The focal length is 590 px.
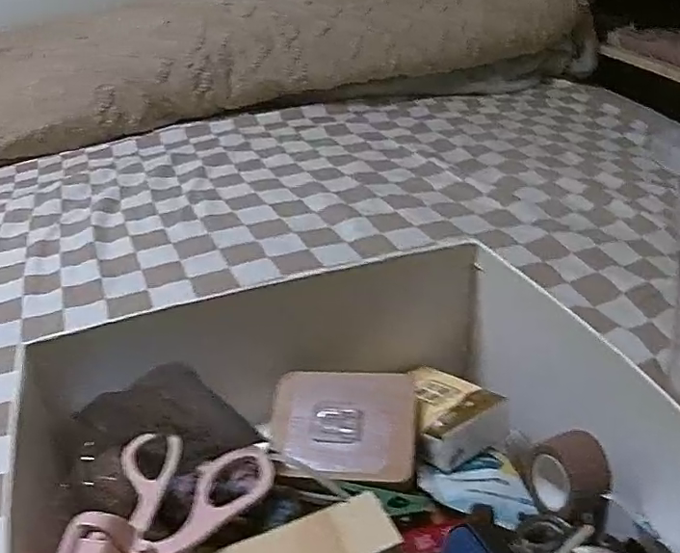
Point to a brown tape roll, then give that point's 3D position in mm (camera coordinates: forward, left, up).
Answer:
(567,471), at (257, -112, -86)

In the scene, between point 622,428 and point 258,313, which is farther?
point 258,313

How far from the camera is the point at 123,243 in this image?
0.59 m

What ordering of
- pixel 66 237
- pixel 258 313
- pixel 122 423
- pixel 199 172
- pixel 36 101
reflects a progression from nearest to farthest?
pixel 122 423 < pixel 258 313 < pixel 66 237 < pixel 199 172 < pixel 36 101

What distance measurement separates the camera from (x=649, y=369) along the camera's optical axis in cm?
41.8

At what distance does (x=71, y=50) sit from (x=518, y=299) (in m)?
0.87

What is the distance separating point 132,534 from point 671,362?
1.156 feet

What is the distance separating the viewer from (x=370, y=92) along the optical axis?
38.99 inches

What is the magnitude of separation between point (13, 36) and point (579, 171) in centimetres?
96.1

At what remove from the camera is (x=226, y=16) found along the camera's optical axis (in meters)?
0.91

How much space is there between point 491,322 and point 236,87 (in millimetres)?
701

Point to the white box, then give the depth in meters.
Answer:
(244, 306), 0.302 meters

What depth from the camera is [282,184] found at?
0.71 metres

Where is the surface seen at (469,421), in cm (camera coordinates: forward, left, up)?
(29.7, -6.9, -7.2)

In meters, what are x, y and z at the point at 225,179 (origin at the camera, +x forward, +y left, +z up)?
(0.729, 0.139, 0.122)

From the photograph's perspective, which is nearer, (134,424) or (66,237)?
(134,424)

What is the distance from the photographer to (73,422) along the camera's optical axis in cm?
27.4

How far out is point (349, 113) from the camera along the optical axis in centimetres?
95.3

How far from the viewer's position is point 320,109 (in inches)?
38.08
